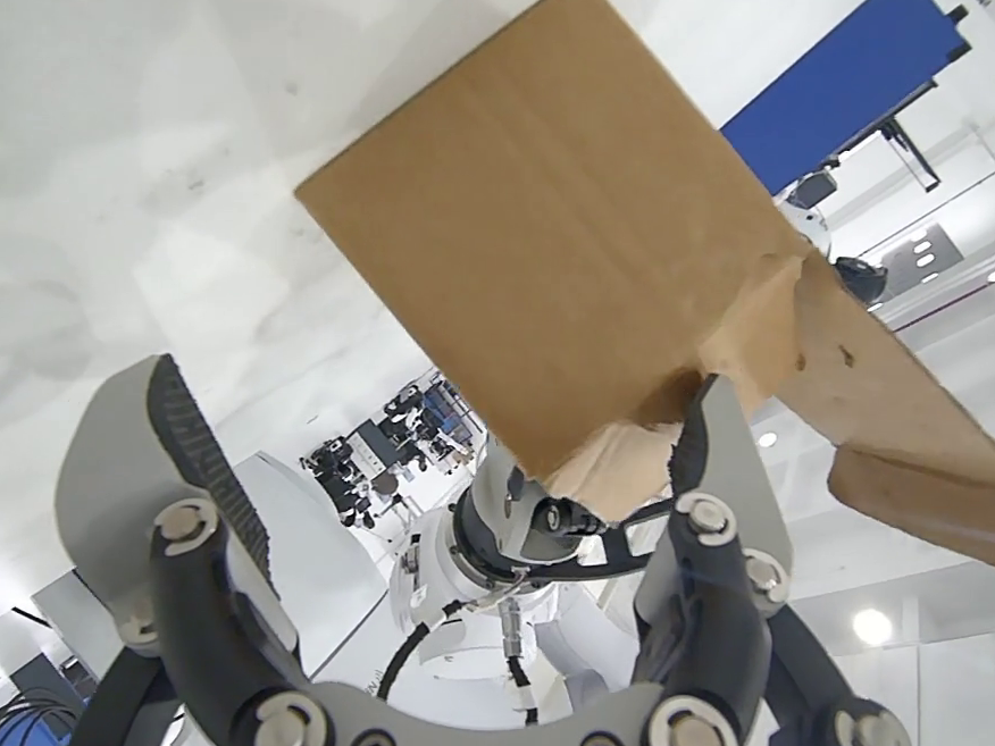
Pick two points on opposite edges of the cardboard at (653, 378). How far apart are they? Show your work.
True size ≈ 8.0 cm
Endpoints: (541, 479), (806, 243)
Apparent size = sqrt((806 - 541)^2 + (479 - 243)^2) = 355 px
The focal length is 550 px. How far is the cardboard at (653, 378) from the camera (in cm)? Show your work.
Distance from the camera = focal length * true size / apparent size = 550 * 8.0 / 355 = 12.4 cm
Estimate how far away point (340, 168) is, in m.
0.115
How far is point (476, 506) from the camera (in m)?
0.290
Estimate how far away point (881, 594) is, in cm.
515.8
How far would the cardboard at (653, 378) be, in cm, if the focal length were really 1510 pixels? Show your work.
Distance from the camera = focal length * true size / apparent size = 1510 * 8.0 / 355 = 34.0 cm
